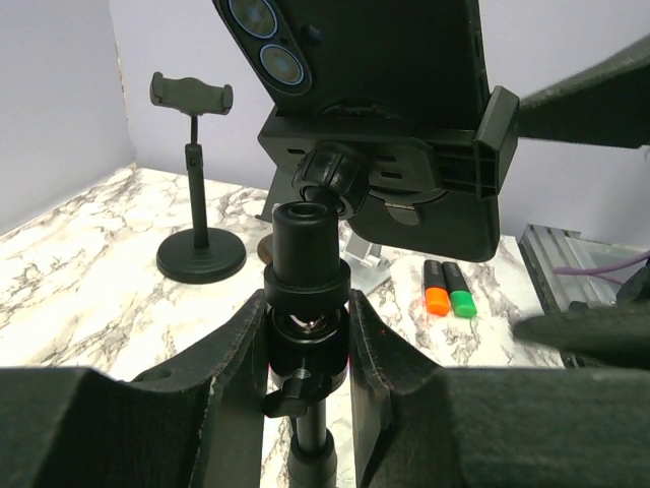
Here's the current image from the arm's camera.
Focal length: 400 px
the surface at (295, 284) depth from viewpoint	11cm
3D distance between the surface at (2, 311) and the surface at (142, 53)	48cm
camera depth of the surface at (314, 62)	12cm
larger camera distance the surface at (255, 295) or the surface at (2, 311)	the surface at (2, 311)
the surface at (416, 55) distance from viewpoint	10cm
the surface at (142, 53) to the surface at (594, 406) depth separation	64cm
the surface at (295, 284) to the surface at (594, 406) dist	9cm
